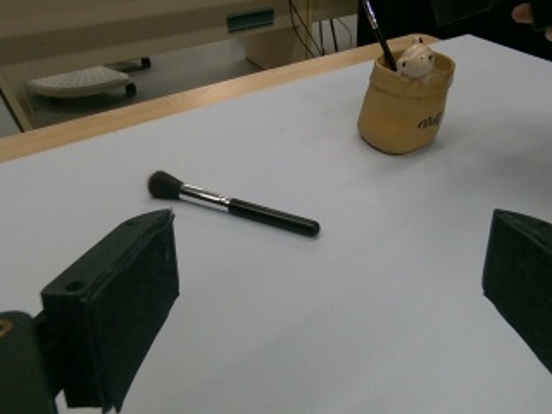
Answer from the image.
Query: quick q: the spot at [516, 112] under 60 cm from the cam? (yes/no)
Result: yes
Query: Depth reading at the spot at [321, 19]? Round it. Reply in plain English.
Result: Somewhere near 163 cm.
Query: Say the depth of the spot at [401, 287]. Round it. Reply in plain English.
Result: Estimated at 25 cm.
